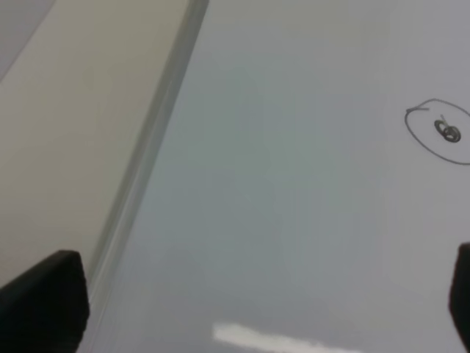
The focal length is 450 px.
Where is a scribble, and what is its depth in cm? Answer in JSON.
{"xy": [443, 132], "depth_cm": 44.2}
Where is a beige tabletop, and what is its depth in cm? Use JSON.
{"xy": [67, 109], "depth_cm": 41.7}
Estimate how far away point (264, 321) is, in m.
0.330
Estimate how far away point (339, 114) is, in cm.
44.1
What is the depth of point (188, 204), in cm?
37.6
